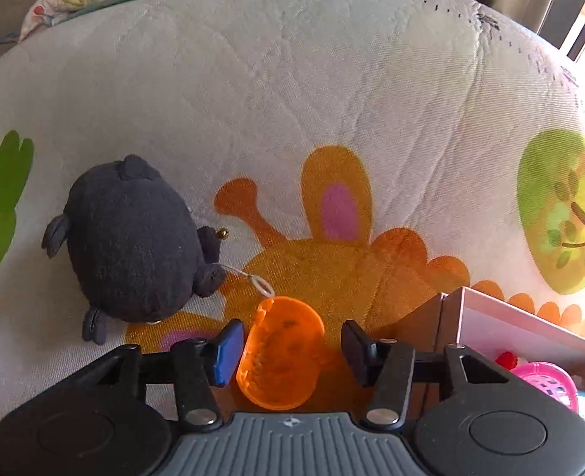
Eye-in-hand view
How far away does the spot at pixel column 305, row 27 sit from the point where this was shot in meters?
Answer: 0.165 m.
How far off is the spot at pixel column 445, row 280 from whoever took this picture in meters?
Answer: 0.194 m.
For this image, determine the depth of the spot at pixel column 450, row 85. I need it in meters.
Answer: 0.165 m.
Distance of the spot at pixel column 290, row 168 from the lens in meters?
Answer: 0.184 m.
